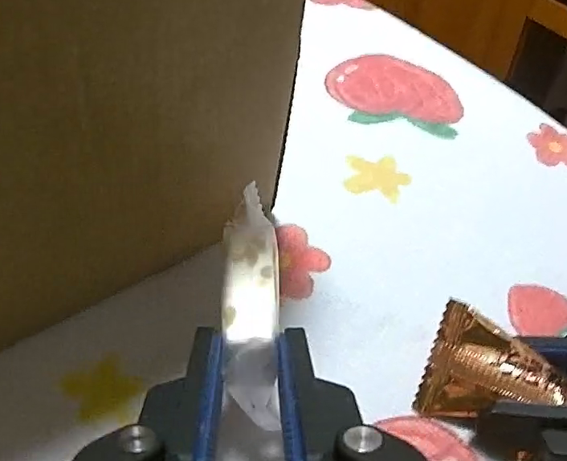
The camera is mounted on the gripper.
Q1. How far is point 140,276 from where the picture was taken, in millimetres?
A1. 173

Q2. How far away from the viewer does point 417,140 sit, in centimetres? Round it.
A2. 25

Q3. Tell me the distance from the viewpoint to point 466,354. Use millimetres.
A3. 151

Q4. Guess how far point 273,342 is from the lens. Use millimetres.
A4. 117

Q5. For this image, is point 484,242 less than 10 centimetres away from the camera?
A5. nope

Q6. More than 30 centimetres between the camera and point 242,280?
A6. nope

